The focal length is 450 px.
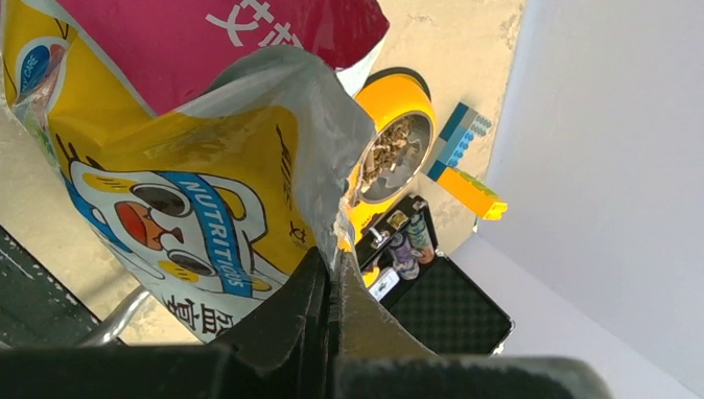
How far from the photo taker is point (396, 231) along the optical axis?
73.5 cm

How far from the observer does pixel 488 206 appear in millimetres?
670

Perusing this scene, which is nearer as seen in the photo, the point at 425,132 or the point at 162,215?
the point at 162,215

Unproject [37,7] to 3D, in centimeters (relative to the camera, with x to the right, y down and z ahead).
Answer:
(-12.8, -7.8, 17.9)

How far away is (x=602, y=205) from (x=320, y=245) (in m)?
0.825

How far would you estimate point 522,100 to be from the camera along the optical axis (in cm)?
81.2

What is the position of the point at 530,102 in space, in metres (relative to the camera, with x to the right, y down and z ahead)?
(0.323, -0.175, 0.803)

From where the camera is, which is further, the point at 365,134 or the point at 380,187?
the point at 380,187

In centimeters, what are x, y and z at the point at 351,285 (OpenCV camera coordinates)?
(0.0, 2.1, 11.0)

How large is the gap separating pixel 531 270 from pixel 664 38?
622 mm

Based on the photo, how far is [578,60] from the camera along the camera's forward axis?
691 mm

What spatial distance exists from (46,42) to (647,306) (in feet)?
3.324

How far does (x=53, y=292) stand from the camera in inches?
16.00

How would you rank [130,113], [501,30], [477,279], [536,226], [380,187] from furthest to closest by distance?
[477,279] → [536,226] → [501,30] → [380,187] → [130,113]

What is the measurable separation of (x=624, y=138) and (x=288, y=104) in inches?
29.01

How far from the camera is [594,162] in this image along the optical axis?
0.770 metres

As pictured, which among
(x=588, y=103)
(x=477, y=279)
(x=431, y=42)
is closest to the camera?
(x=431, y=42)

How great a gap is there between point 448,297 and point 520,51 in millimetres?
483

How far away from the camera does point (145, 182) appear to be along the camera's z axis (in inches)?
6.75

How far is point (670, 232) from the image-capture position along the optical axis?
738mm

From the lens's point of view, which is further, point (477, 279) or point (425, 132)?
point (477, 279)

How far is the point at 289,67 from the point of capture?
12.5 cm

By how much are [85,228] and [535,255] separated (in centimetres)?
92.3
